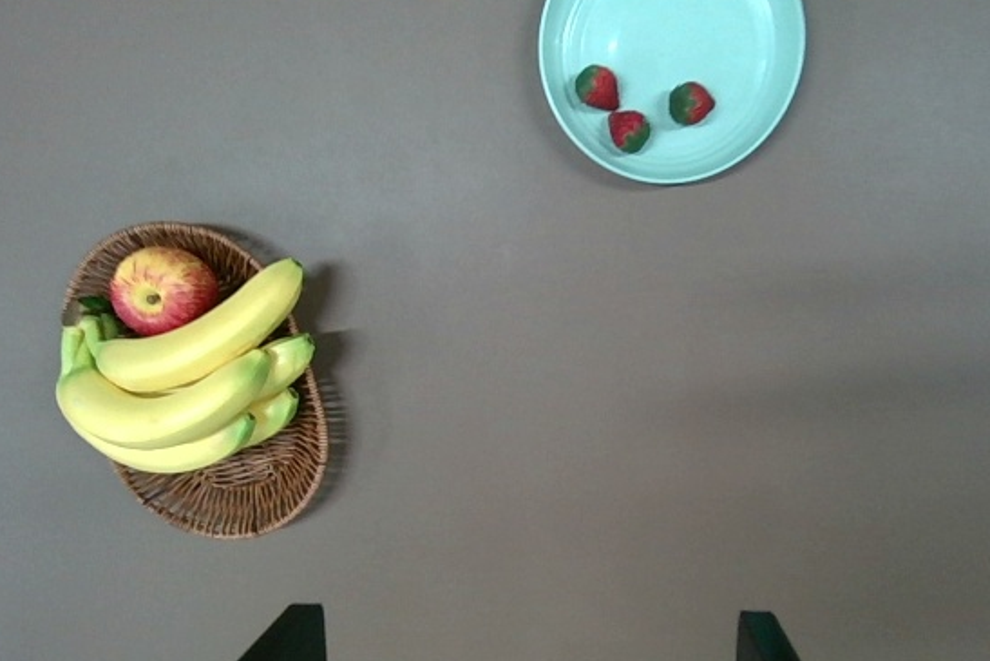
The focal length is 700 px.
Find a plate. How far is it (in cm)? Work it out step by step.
Pixel: (668, 15)
Endpoints: (540, 64), (802, 64)
Apparent size = 802 - 540 = 262 px
Physical size ≈ 19.8 cm
Depth = focal length * physical size / apparent size = 700 * 19.8 / 262 = 52.9 cm
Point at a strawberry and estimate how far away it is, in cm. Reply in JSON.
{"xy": [596, 87], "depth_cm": 52.8}
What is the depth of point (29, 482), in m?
0.658
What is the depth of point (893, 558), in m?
0.637
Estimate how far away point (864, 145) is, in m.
0.558
